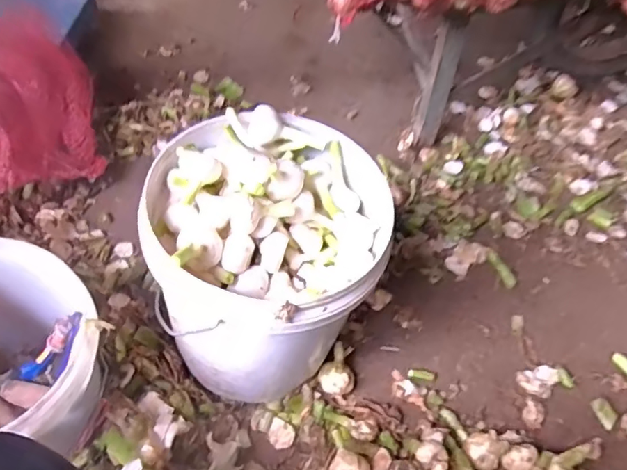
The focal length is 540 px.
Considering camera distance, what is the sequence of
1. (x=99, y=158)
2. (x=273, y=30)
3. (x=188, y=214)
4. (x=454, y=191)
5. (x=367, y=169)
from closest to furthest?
(x=188, y=214)
(x=367, y=169)
(x=99, y=158)
(x=454, y=191)
(x=273, y=30)

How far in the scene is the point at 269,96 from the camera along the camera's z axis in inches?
45.29

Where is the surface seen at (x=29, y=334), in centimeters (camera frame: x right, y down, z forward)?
(-37.8, 13.2, 71.3)

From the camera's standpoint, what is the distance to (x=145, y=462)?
0.629 meters

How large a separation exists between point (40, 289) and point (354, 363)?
439 millimetres

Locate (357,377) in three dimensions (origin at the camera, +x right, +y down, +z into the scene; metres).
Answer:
(0.063, 0.205, 0.775)

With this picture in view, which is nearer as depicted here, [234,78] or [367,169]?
[367,169]

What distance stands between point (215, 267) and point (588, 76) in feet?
3.588

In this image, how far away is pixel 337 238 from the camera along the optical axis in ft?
2.054

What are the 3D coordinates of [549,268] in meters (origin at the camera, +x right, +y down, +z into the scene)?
(0.407, 0.058, 0.924)

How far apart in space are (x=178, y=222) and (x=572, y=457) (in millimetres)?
557

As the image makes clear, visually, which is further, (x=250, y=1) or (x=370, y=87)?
(x=250, y=1)

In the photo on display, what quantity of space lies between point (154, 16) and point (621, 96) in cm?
112.4

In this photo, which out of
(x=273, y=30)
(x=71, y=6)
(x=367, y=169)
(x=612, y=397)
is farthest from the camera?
(x=273, y=30)

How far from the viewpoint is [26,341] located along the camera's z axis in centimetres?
71.5

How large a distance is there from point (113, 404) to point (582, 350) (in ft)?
2.255

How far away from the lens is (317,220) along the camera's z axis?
0.620m

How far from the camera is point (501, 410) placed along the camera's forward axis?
2.524ft

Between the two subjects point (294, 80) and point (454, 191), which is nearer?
point (454, 191)

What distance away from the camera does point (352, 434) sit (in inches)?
27.71

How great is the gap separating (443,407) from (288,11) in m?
1.044

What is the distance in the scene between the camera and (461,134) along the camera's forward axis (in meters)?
1.122

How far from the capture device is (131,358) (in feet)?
2.277
